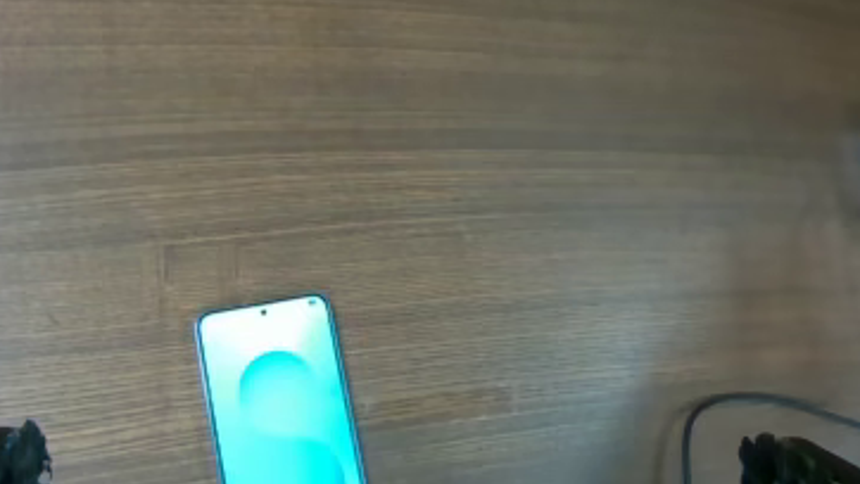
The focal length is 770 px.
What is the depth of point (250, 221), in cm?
41.4
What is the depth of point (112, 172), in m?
0.396
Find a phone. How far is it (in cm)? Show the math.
Location: (267, 345)
Opposite edges: (220, 464), (355, 440)
Span in the image = sqrt((355 - 220)^2 + (464 - 440)^2) = 137 px
True span ≈ 6.8 cm
Depth = focal length * true span / span in the image = 770 * 6.8 / 137 = 38.2 cm
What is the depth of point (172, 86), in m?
0.418
